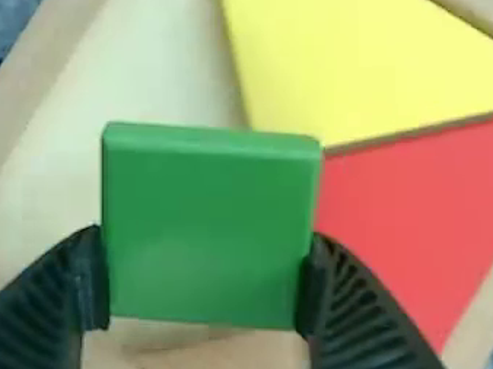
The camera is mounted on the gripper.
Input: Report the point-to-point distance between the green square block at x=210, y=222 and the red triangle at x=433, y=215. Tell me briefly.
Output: Straight line: 5.6 cm.
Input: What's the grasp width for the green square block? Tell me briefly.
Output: Somewhere near 3.6 cm.
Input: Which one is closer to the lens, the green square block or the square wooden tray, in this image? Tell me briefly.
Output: The green square block is nearer.
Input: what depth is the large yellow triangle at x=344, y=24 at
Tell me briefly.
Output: It's roughly 14.4 cm from the lens.
